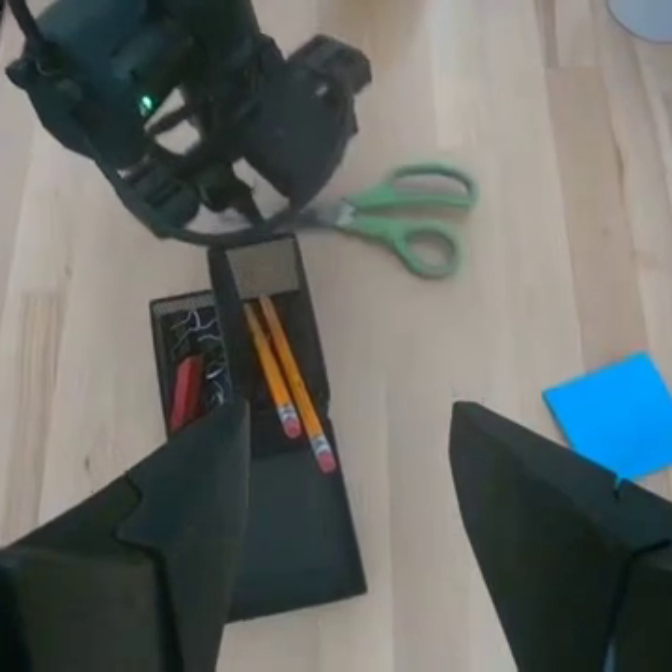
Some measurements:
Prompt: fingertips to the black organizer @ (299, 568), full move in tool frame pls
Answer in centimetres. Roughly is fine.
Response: 1 cm left, then 22 cm down, then 21 cm forward.

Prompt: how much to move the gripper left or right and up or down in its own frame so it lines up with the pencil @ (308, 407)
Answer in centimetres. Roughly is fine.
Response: 1 cm left, then 9 cm down.

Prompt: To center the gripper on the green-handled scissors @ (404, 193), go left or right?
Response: Right.

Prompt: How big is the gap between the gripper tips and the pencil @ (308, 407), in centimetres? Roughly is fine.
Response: 21 cm.

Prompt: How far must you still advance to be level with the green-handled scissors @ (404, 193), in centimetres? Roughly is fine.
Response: 38 cm.

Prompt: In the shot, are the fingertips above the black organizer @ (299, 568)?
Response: Yes.

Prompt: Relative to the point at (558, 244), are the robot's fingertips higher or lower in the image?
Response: Lower.

